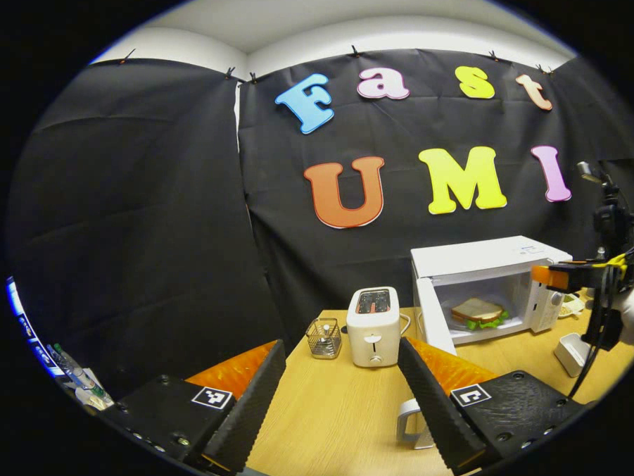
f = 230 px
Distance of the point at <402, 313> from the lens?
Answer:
That's 66.1 cm.
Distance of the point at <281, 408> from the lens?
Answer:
That's 34.2 cm.
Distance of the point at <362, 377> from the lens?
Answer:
That's 41.2 cm.
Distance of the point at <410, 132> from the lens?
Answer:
That's 72.2 cm.
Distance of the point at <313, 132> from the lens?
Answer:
That's 80.8 cm.
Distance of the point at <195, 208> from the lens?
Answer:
That's 66.7 cm.
